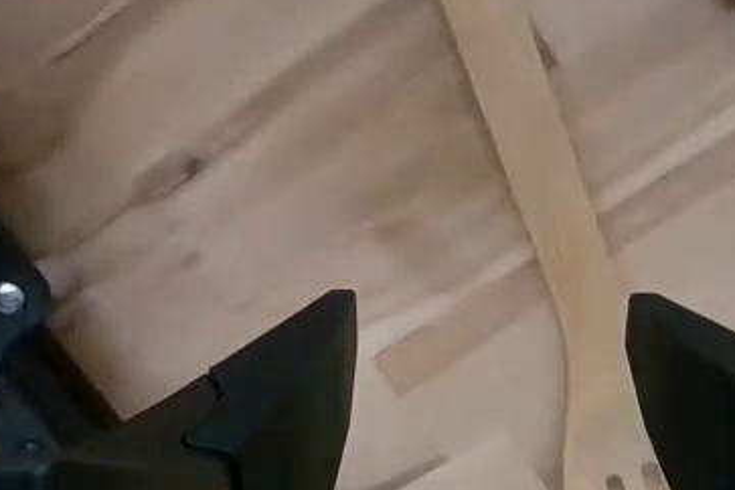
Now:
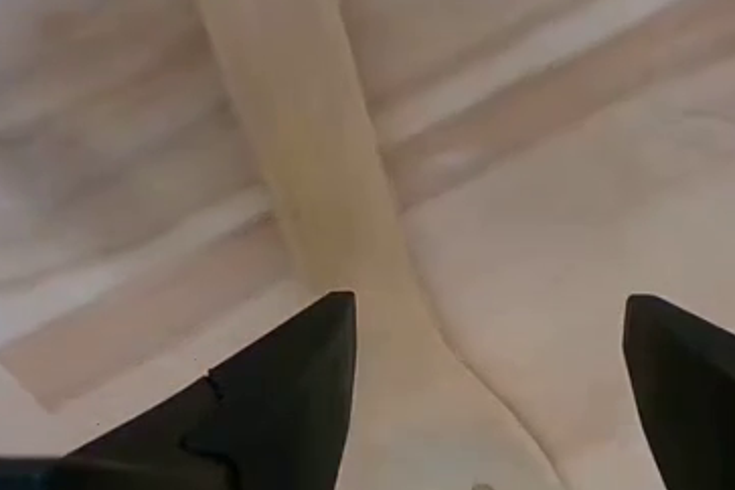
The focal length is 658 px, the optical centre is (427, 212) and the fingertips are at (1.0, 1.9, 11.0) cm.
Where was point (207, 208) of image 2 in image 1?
[495, 259]
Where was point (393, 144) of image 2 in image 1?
[604, 212]
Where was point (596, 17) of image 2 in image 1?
[718, 124]
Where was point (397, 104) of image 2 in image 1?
[605, 188]
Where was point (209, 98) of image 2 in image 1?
[498, 192]
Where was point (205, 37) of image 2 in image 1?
[496, 157]
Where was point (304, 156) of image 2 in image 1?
[553, 222]
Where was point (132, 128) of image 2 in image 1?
[455, 215]
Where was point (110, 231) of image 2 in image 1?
[440, 278]
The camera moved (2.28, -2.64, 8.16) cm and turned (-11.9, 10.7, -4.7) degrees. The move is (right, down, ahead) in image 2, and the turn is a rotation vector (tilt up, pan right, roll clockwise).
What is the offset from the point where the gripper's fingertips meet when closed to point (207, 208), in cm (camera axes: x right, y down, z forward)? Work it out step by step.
Same point in image 1: (495, 259)
Lens distortion: small
Without the rotation = (495, 259) rotated by (11.9, -10.7, 4.7) degrees = (373, 122)
Parallax in x = 373 - 207 = 166 px
Pixels from centre = 373 - 427 = -54 px
Depth = (focal length * move right - pixels from centre * move ahead) / parallax = (658 * 2.28 - (-54) * 8.16) / 166 = (1500.24 - (-440.64)) / 166 = 1940.88 / 166 = 11.7 cm
Right of the camera = (x - centre x) * depth / focal length = (207 - 427) * 11.7 / 658 = -3.9 cm
Down from the camera = (y - centre y) * depth / focal length = (208 - 212) * 11.7 / 658 = -0.1 cm
From the fingertips = (right, down, depth) - fingertips = (-3.9, -0.1, 11.7) - (1.0, 1.9, 11.0) = (-4.9, -2.0, 0.7) cm
If I closed now, would that point be between the fingertips? maybe
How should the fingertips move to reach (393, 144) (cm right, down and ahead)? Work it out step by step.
Same point in image 1: (604, 212)
Lens distortion: small
Without the rotation = (604, 212) rotated by (11.9, -10.7, 4.7) degrees = (484, 85)
Parallax in x = 484 - 393 = 91 px
Pixels from centre = 484 - 427 = 57 px
Depth = (focal length * move right - pixels from centre * move ahead) / parallax = (658 * 2.28 - 57 * 8.16) / 91 = (1500.24 - 465.12) / 91 = 1035.12 / 91 = 11.4 cm
Right of the camera = (x - centre x) * depth / focal length = (393 - 427) * 11.4 / 658 = -0.6 cm
Down from the camera = (y - centre y) * depth / focal length = (144 - 212) * 11.4 / 658 = -1.2 cm
From the fingertips = (right, down, depth) - fingertips = (-0.6, -1.2, 11.4) - (1.0, 1.9, 11.0) = (-1.6, -3.1, 0.4) cm
If I closed now, would that point be between the fingertips? no
